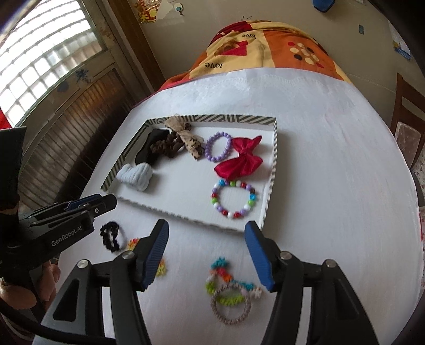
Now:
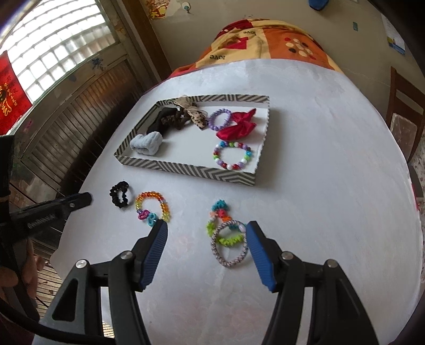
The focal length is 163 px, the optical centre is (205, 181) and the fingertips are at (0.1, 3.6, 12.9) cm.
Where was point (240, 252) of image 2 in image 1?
[241, 312]
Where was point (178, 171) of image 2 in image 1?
[172, 217]
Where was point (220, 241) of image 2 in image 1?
[221, 301]
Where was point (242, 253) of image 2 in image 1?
[244, 313]
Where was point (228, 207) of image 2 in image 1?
[229, 265]
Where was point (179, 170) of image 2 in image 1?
[172, 216]
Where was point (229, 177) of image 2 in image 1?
[231, 229]
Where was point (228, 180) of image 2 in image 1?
[229, 231]
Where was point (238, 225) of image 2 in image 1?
[240, 288]
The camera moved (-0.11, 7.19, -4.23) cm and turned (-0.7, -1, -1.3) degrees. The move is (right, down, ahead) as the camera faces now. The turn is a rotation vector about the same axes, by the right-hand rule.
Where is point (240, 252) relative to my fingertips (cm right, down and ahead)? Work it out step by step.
In image 1: (241, 312)
Lens distortion: too large to triangulate
Estimated depth ≈ 20.3 cm
Right of the camera ≈ 4.8 cm
Down from the camera ≈ 9.6 cm
Offset = (right, down, depth) − fingertips = (4.8, 9.6, 20.3) − (0.1, 3.6, 12.9) = (4.7, 6.0, 7.4) cm
Between the fingers? no
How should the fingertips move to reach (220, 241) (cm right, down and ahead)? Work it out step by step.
In image 1: (221, 301)
Lens distortion: too large to triangulate
Estimated depth ≈ 21.2 cm
Right of the camera ≈ 2.1 cm
Down from the camera ≈ 8.2 cm
Offset = (right, down, depth) − fingertips = (2.1, 8.2, 21.2) − (0.1, 3.6, 12.9) = (2.0, 4.6, 8.3) cm
Between the fingers? no
